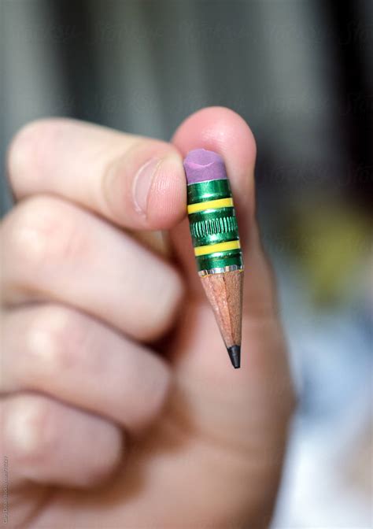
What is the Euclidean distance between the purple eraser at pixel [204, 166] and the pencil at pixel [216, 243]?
15 millimeters
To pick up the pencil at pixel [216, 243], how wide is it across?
7 millimeters
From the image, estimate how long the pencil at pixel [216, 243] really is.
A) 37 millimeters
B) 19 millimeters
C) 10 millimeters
A) 37 millimeters
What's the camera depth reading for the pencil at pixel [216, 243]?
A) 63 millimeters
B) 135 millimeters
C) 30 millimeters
B) 135 millimeters
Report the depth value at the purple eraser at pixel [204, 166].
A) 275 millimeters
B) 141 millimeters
B) 141 millimeters
